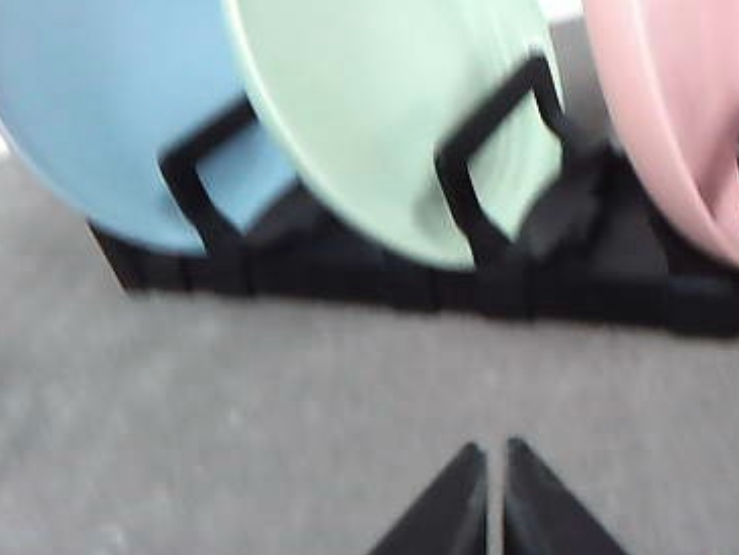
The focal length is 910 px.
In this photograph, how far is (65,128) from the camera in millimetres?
460

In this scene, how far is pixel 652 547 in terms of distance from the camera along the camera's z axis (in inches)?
10.43

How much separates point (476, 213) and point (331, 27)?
99 millimetres

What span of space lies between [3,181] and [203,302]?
355mm

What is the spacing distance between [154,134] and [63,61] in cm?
5.6

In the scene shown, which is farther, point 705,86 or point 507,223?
point 507,223

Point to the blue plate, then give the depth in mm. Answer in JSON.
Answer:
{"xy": [79, 43], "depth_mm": 476}

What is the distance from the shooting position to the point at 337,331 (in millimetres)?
423

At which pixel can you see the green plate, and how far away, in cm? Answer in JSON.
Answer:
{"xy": [375, 21], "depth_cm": 41.1}

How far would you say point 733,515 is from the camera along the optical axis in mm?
264

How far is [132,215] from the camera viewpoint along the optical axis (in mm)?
467

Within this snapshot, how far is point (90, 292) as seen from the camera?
0.540 metres

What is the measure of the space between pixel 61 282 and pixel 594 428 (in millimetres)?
360

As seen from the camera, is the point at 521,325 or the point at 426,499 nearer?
the point at 426,499

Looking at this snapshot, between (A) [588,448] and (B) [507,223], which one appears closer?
(A) [588,448]

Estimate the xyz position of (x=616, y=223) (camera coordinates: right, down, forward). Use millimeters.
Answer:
(114, -25, 413)

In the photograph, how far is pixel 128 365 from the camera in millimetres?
456

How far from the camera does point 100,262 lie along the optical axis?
0.570m

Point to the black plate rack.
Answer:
(636, 266)

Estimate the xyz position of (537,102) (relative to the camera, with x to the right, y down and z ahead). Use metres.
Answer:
(0.080, -0.084, 0.429)
